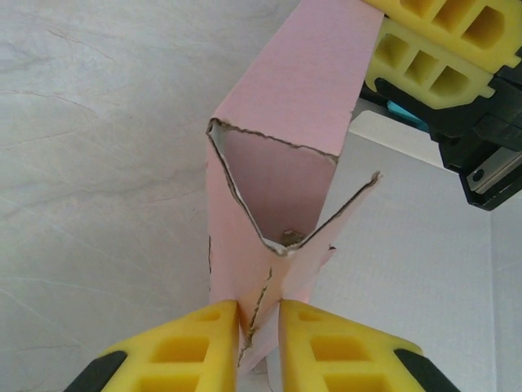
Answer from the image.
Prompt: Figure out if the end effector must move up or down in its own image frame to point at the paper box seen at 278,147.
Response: up

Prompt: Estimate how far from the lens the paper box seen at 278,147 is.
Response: 2.7 in

